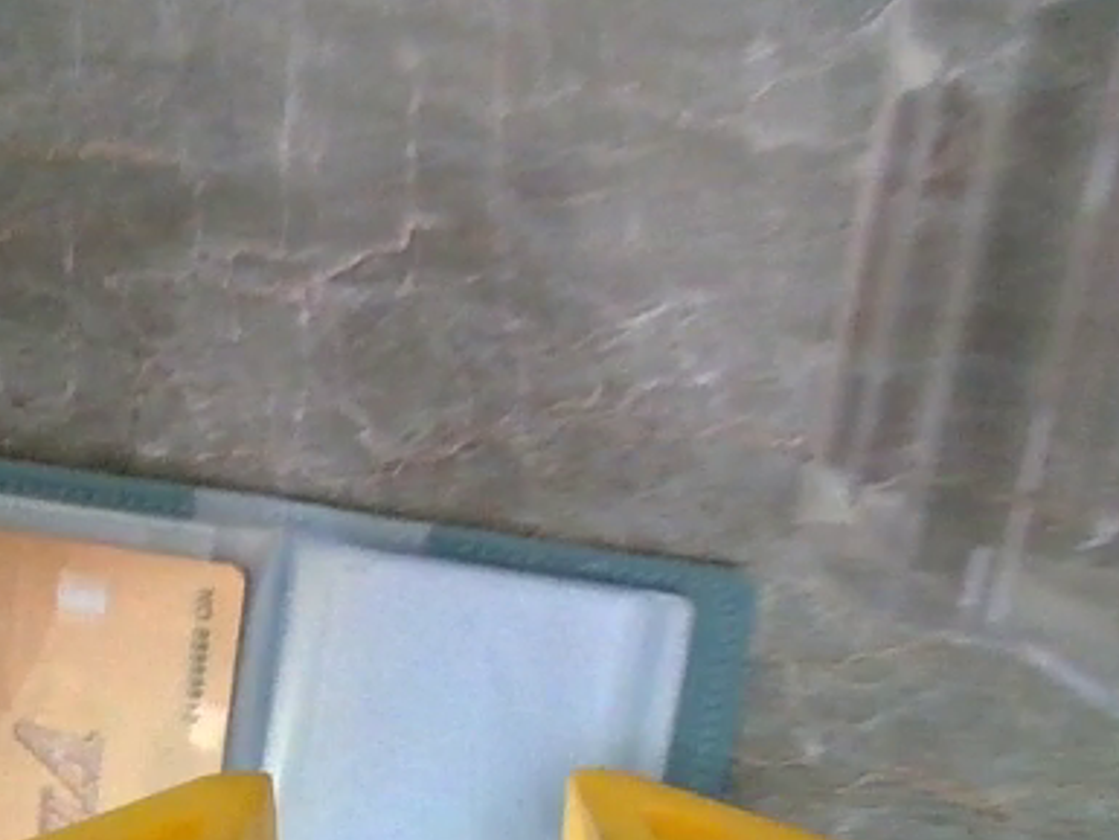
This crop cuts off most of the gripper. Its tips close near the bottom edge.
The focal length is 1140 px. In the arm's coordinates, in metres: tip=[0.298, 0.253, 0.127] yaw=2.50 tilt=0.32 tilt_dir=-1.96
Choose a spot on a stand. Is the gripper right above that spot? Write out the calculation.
Stand: pixel (1047, 289)
Spot straight below the gripper: (472, 506)
Offset right in the picture ≈ 0.096 m
Offset up in the picture ≈ 0.040 m
Picture right, in the arm's axes = (cos(yaw), sin(yaw)) = (cos(2.50), sin(2.50)) = (-0.801, 0.598)
Picture up, in the arm's axes = (-sin(yaw), cos(yaw)) = (-0.598, -0.801)
Move = offset right × picture right + offset up × picture up = 0.096 × (-0.801, 0.598) + 0.040 × (-0.598, -0.801) = (-0.101, 0.025) m
Goal = tip + move = (0.298, 0.253) + (-0.101, 0.025) = (0.197, 0.278) m
Length of the move = √((-0.101)² + 0.025²) = 0.104 m
Lined up (within 0.02 m)? 0.104 ≥ 0.02, so no
